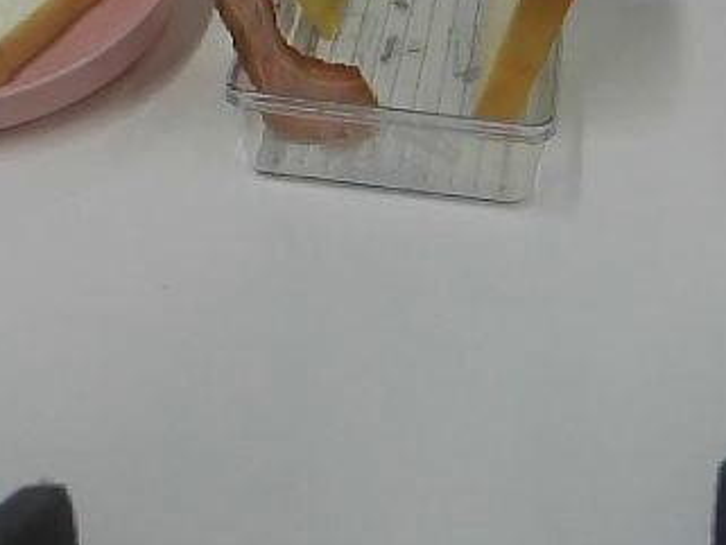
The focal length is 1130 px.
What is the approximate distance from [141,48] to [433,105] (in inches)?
5.32

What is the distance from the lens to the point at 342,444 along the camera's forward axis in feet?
1.32

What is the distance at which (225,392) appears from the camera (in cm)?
41.6

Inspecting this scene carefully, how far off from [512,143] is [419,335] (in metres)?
0.09

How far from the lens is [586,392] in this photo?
41.6 centimetres

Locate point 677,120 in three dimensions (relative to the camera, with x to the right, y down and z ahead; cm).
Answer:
(14.2, -6.8, 50.8)

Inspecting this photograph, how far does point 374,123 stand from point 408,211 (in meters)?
0.04

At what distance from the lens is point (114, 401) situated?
1.356 ft

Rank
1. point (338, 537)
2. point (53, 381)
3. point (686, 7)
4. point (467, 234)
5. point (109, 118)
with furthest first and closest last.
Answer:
point (686, 7) → point (109, 118) → point (467, 234) → point (53, 381) → point (338, 537)

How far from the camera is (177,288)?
0.45 meters

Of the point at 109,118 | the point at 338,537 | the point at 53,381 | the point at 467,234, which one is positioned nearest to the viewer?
the point at 338,537

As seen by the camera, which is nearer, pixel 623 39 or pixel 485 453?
pixel 485 453

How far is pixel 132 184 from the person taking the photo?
18.97 inches

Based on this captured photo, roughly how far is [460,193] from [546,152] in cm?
4.9

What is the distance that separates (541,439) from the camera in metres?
0.40

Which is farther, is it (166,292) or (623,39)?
(623,39)

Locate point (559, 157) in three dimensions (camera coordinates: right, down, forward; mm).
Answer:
(86, -51, 493)

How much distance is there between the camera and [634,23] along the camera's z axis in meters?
0.55

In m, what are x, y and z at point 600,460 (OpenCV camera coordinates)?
(0.084, 0.066, 0.398)

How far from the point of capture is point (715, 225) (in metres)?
0.47

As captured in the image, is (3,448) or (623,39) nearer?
(3,448)

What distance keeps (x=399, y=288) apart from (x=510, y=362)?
0.05 metres

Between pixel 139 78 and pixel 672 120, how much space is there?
0.24 meters
